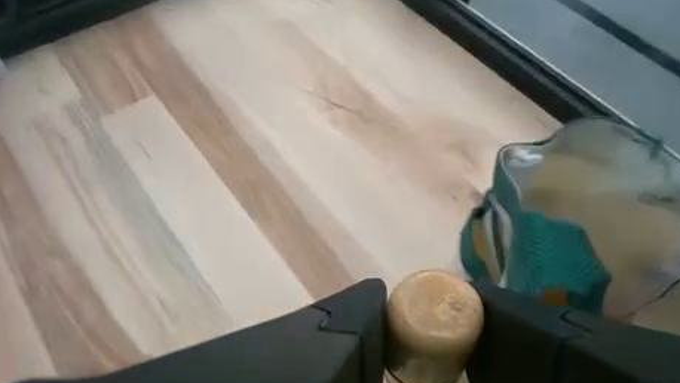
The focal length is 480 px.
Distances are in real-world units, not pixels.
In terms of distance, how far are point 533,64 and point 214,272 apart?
27.9 cm

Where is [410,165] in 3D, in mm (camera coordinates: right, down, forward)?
(49, -17, 330)

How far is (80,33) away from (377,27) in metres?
0.25

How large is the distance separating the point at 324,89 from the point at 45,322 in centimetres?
23.5

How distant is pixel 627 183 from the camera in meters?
0.15

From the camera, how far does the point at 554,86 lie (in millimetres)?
355

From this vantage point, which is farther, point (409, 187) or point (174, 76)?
point (174, 76)

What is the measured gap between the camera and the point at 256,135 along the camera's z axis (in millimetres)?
352

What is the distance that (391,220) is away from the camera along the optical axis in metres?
0.30

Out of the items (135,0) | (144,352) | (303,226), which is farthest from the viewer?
(135,0)

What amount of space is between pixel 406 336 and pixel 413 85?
31.2 cm

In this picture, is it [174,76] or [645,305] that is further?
[174,76]

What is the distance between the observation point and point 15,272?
297 mm

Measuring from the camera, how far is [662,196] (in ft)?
0.46

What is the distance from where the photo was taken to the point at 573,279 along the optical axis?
0.13 metres

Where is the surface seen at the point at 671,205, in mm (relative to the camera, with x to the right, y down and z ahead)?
(101, 4, 139)

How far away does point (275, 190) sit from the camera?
323 millimetres

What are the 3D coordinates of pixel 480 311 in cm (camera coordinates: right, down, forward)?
(2.6, 2.2, 8.7)

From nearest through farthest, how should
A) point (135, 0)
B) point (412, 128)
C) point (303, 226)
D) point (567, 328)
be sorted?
point (567, 328), point (303, 226), point (412, 128), point (135, 0)

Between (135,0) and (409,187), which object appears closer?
(409,187)

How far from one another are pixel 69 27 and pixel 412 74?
0.933 feet

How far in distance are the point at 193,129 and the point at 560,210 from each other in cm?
27.7

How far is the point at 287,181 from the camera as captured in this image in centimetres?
32.7
